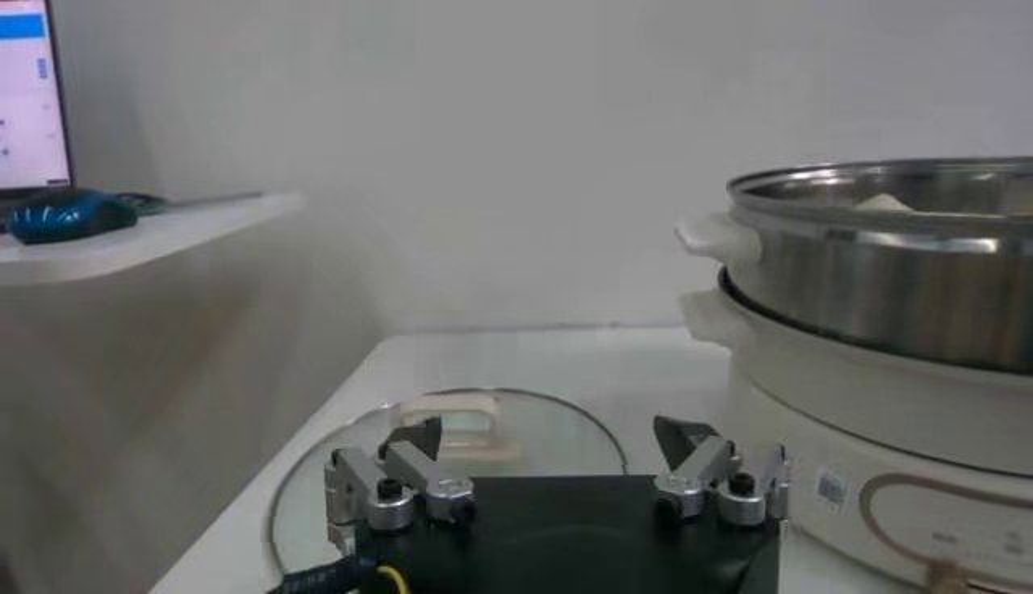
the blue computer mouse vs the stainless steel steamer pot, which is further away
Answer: The blue computer mouse.
